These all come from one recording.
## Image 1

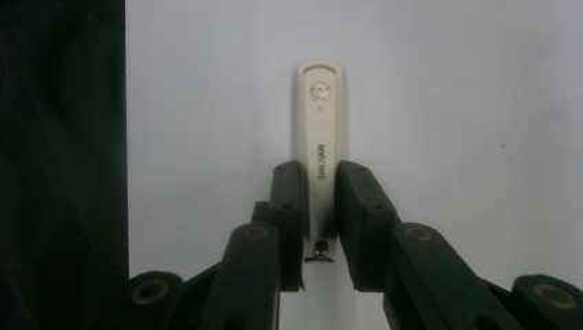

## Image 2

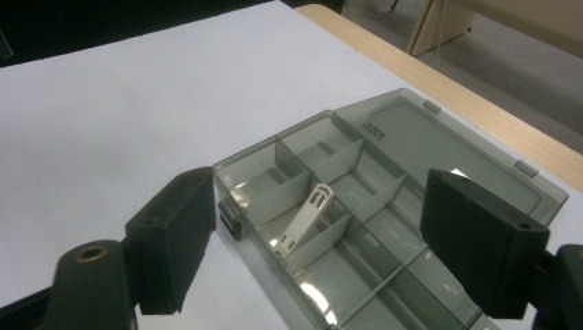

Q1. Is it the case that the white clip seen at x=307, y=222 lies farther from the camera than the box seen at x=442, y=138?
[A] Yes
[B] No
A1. [B]

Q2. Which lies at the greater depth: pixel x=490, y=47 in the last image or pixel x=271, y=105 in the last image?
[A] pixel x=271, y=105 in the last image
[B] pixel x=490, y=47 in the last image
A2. [B]

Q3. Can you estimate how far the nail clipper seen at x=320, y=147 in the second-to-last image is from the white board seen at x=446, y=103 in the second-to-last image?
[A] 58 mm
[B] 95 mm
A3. [A]

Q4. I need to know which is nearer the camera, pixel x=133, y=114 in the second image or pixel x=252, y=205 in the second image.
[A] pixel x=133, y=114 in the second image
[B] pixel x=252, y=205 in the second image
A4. [B]

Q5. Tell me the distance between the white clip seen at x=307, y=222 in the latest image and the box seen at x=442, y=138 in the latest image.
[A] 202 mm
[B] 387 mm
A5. [A]

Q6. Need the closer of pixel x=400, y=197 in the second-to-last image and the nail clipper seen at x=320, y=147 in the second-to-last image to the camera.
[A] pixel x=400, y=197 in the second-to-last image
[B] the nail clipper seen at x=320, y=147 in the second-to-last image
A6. [B]

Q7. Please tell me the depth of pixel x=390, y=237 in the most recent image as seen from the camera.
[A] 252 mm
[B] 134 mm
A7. [A]

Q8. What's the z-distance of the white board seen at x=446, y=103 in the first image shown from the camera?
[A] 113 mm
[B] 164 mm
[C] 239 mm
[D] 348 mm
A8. [A]

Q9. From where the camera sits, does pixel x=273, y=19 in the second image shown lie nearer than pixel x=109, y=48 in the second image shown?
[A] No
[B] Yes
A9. [A]

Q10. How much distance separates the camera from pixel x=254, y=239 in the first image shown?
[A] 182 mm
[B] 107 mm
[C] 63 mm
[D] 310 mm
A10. [C]

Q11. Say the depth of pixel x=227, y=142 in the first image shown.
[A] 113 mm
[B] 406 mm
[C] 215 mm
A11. [A]

